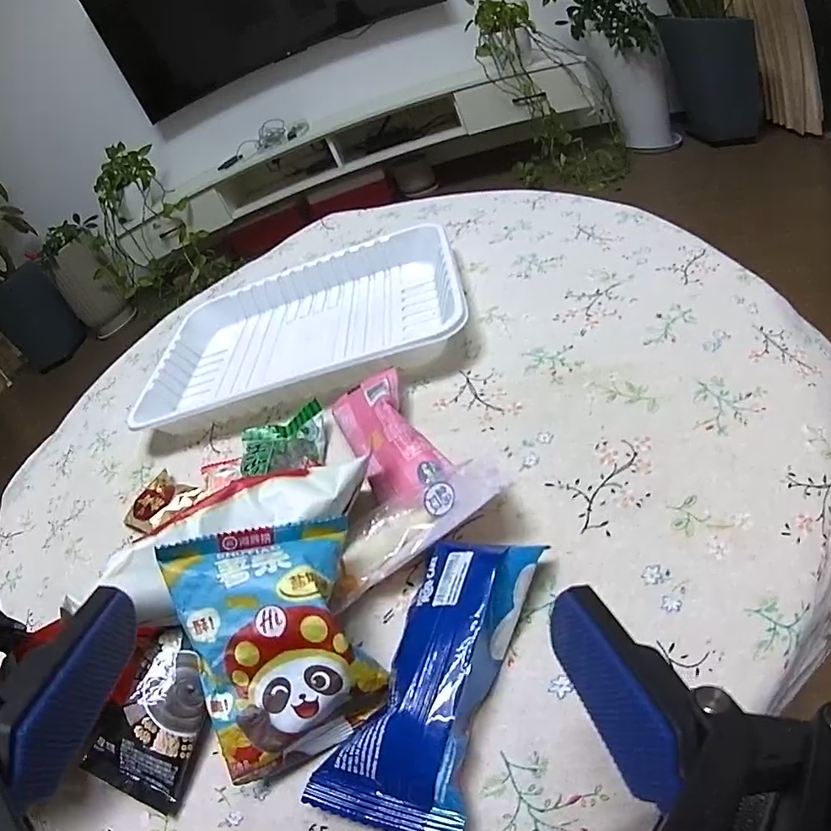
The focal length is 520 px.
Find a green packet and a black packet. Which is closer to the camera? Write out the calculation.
Green packet: pixel (281, 446), depth ≈ 31.5 cm
Black packet: pixel (154, 737), depth ≈ 19.4 cm
Comparison: 19.4 < 31.5
Closer to the camera: black packet
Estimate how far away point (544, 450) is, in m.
0.249
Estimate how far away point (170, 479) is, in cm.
36.2
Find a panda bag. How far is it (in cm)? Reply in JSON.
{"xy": [272, 653], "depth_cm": 17.9}
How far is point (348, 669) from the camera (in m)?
0.176
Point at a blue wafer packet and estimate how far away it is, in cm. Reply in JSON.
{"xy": [441, 687], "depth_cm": 16.1}
